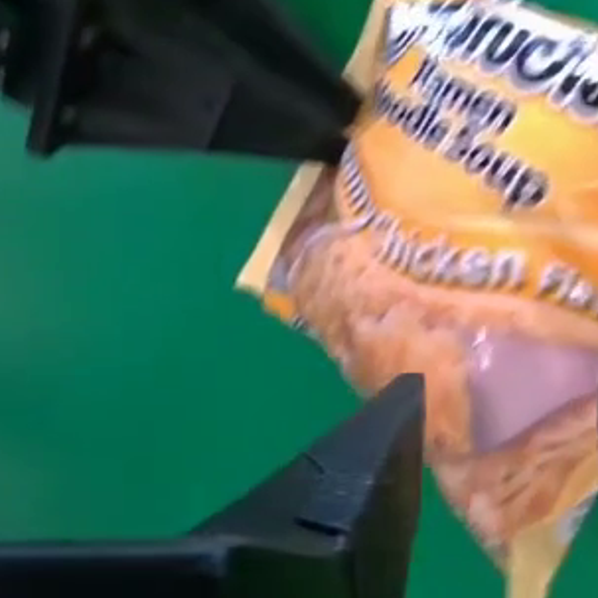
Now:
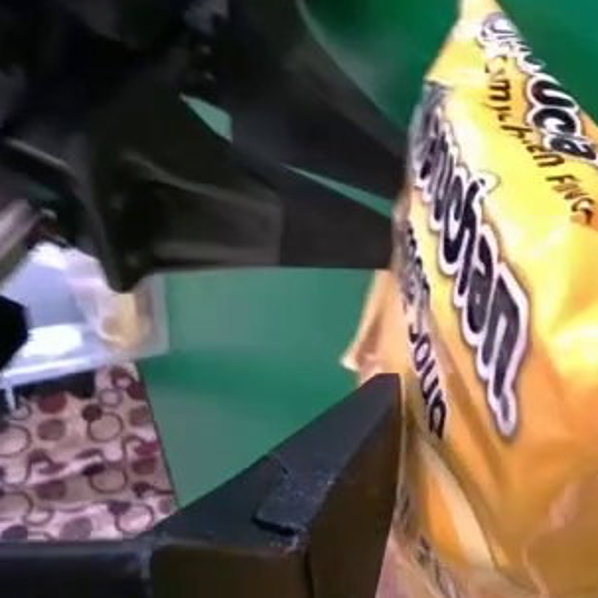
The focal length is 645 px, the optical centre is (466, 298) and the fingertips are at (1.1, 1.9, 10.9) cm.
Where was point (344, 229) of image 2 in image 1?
[282, 119]
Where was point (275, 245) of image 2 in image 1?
[212, 127]
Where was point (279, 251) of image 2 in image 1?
[212, 134]
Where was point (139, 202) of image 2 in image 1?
[98, 48]
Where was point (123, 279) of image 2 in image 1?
[46, 144]
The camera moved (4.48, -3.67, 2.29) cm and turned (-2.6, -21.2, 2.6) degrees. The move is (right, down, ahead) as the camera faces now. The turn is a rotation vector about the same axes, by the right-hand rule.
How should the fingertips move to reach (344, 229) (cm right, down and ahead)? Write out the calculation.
Same point in image 1: (282, 119)
Lens distortion: small
With the camera's turn undone = (282, 119) rotated by (2.6, 21.2, -2.6) degrees = (516, 97)
Shift in x = 516 - 344 = 172 px
Pixels from centre = 516 - 466 = 50 px
Depth = (focal length * move right - pixels from centre * move ahead) / shift = (645 * 4.48 - 50 * 2.29) / 172 = (2889.6 - 114.5) / 172 = 2775.1 / 172 = 16.1 cm
Right of the camera = (x - centre x) * depth / focal length = (344 - 466) * 16.1 / 645 = -3.0 cm
Down from the camera = (y - centre y) * depth / focal length = (229 - 298) * 16.1 / 645 = -1.7 cm
Offset = (right, down, depth) - fingertips = (-3.0, -1.7, 16.1) - (1.1, 1.9, 10.9) = (-4.1, -3.6, 5.2) cm
Between the fingers? no
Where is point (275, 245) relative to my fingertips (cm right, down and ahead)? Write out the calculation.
Same point in image 1: (212, 127)
Lens distortion: small
With the camera's turn undone = (212, 127) rotated by (2.6, 21.2, -2.6) degrees = (454, 114)
Shift in x = 454 - 275 = 179 px
Pixels from centre = 454 - 466 = -12 px
Depth = (focal length * move right - pixels from centre * move ahead) / shift = (645 * 4.48 - (-12) * 2.29) / 179 = (2889.6 - (-27.48)) / 179 = 2917.08 / 179 = 16.3 cm
Right of the camera = (x - centre x) * depth / focal length = (275 - 466) * 16.3 / 645 = -4.8 cm
Down from the camera = (y - centre y) * depth / focal length = (245 - 298) * 16.3 / 645 = -1.3 cm
Offset = (right, down, depth) - fingertips = (-4.8, -1.3, 16.3) - (1.1, 1.9, 10.9) = (-5.9, -3.2, 5.4) cm
Between the fingers? no
